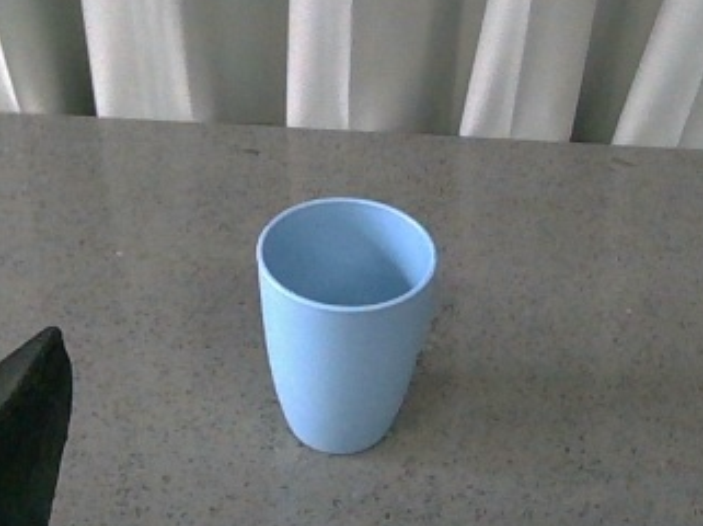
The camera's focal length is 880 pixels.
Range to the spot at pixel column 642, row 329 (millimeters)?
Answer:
505mm.
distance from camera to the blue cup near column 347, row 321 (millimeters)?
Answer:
353mm.
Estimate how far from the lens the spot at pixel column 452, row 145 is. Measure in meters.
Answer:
0.662m.
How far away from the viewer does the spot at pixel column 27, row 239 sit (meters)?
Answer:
0.552m.
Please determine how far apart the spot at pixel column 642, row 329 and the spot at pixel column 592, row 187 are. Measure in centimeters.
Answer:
15.1cm.
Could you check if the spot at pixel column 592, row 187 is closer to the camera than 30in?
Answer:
Yep.
